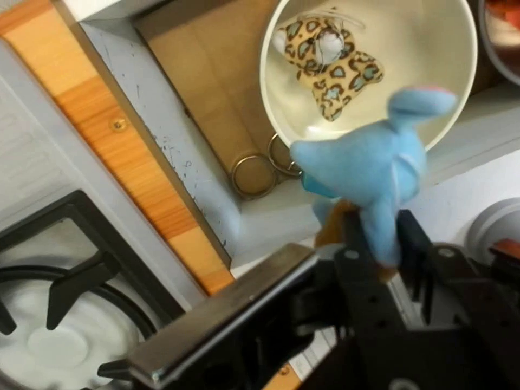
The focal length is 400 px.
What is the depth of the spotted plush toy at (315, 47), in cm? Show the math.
Real size ≈ 6.4 cm
Endpoints: (293, 22), (356, 95)
Apparent size = √((356 - 293)² + (95 - 22)²) = 96 px
Depth = focal length · real size / apparent size = 400 · 6.4 / 96 = 26.7 cm
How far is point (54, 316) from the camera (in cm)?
20.5
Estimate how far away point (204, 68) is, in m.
0.264
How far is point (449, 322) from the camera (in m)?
0.106
